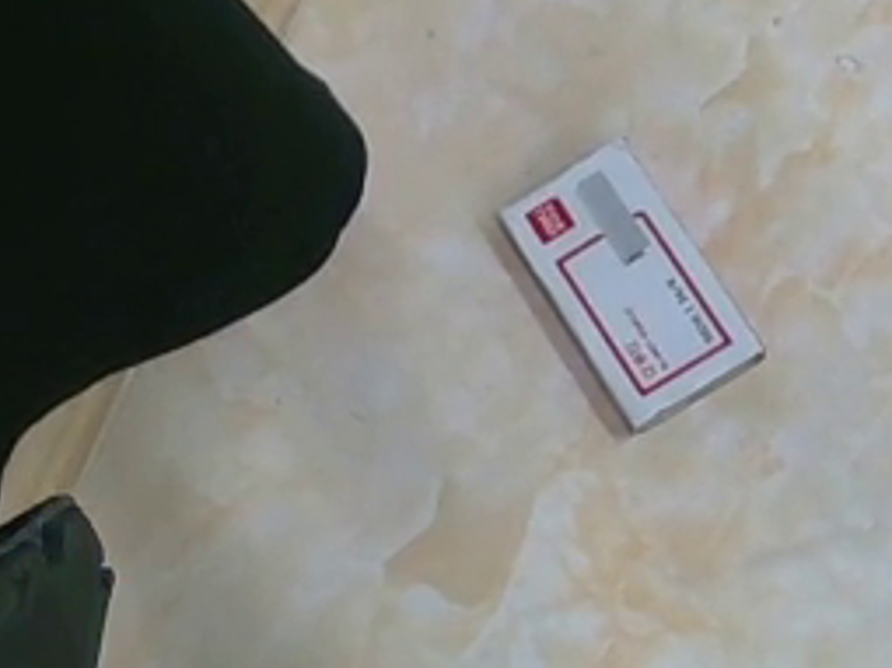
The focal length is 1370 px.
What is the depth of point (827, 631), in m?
0.334
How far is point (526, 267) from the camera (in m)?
0.365
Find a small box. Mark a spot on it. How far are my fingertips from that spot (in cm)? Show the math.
Where the fingertips would meet: at (502, 539), depth ≈ 14.9 cm
Small box: at (603, 246), depth ≈ 35.2 cm
Forward = object depth − fingertip depth = 35.2 − 14.9 = 20.3 cm
Right of the fingertips ≈ 2.7 cm
Down from the fingertips ≈ -4.9 cm
Total distance = √(forward² + right² + down²) = √(20.3² + 2.7² + (-4.9)²) = 21.1 cm
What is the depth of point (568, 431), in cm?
35.3
